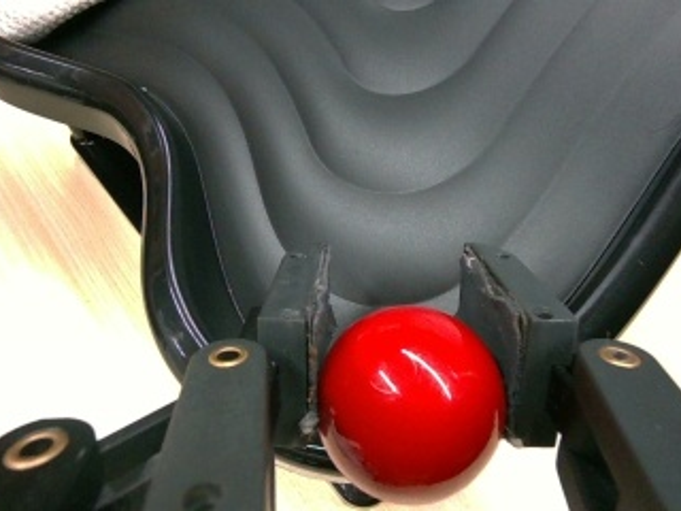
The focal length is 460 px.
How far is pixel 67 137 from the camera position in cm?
29.9

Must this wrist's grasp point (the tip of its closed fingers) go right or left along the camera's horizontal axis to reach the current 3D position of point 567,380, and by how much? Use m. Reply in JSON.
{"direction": "right", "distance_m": 0.022}

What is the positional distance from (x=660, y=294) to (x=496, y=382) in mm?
222

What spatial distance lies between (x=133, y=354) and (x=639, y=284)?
0.212 meters

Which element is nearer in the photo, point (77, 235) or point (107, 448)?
point (107, 448)

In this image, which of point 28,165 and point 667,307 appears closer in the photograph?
point 667,307

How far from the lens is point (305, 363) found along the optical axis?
0.248 ft

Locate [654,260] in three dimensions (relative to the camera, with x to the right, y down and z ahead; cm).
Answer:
(8.8, 0.2, 12.6)

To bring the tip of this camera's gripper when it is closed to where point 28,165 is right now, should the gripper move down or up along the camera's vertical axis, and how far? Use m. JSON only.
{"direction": "up", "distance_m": 0.062}

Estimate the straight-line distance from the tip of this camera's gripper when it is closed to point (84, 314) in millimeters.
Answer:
190

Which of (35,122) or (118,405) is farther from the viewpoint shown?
(35,122)

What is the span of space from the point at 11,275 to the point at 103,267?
4.7cm

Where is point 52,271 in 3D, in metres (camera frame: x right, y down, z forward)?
(-0.152, 0.009, 0.249)

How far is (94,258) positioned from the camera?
0.828ft

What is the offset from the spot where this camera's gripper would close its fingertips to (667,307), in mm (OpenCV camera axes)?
(163, 22, 128)

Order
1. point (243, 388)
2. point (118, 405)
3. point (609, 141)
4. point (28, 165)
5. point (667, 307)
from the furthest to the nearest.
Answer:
point (28, 165) → point (667, 307) → point (118, 405) → point (609, 141) → point (243, 388)

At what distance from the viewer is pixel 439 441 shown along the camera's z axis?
71 millimetres

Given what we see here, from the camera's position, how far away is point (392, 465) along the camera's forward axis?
0.072 metres

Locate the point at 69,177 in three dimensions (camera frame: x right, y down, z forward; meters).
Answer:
(-0.162, -0.047, 0.281)

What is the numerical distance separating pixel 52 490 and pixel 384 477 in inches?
1.78

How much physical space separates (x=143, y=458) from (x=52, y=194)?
10.26 inches

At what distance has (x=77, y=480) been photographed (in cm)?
5.2

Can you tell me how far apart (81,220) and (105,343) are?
0.080 m

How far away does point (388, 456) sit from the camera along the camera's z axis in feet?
0.235

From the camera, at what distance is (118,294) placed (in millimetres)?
242

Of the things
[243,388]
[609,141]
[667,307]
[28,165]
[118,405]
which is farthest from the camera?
[28,165]

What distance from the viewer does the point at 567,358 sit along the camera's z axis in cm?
7.3
